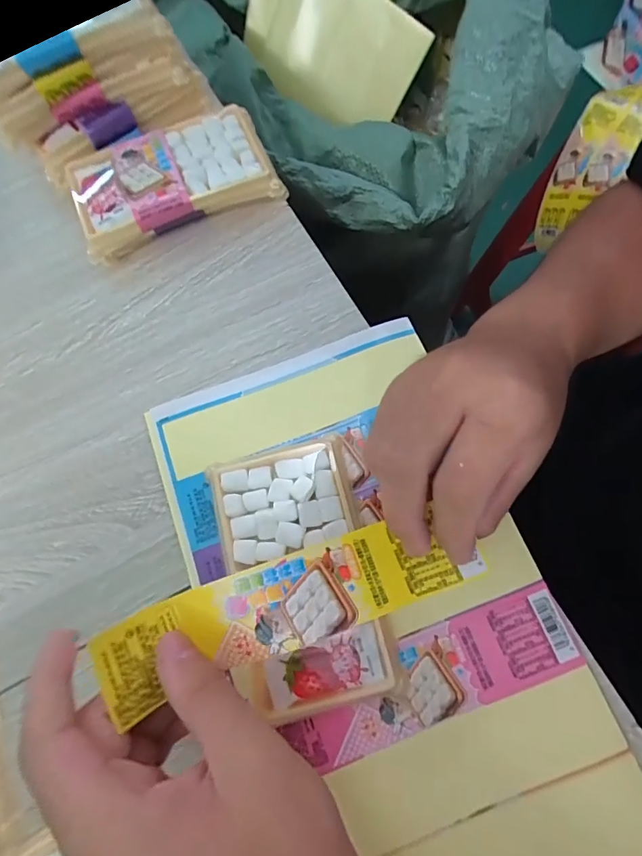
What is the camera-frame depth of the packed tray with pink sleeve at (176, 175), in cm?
30.0
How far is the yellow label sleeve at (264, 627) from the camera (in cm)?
18.5
